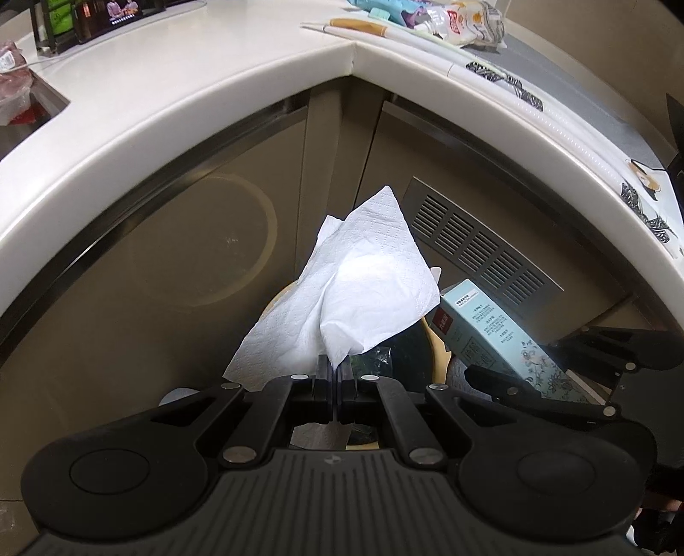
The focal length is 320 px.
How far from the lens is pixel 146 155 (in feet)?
0.47

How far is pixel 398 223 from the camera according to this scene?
0.17 meters

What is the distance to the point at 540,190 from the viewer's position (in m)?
0.24

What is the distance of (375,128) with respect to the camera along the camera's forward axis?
0.33 metres

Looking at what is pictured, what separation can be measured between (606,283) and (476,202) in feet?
0.53

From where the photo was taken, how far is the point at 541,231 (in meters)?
0.26

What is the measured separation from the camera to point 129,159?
0.447ft

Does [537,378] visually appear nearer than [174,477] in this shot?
No

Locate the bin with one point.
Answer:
(434, 355)

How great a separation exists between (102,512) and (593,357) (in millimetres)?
215

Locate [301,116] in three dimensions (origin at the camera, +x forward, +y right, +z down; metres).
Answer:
(0.278, -0.036, -0.174)

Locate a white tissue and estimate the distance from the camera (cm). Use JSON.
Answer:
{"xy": [364, 278], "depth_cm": 15.4}

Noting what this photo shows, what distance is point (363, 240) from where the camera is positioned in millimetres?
165

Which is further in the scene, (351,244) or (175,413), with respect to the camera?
(351,244)

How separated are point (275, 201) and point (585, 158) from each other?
32.0 cm

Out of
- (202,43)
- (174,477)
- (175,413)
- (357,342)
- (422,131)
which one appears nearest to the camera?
(174,477)

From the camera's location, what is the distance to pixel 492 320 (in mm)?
173

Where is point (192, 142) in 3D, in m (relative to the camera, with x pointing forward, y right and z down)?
(0.170, -0.091, -0.095)

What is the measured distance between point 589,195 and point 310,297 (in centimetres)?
24.0
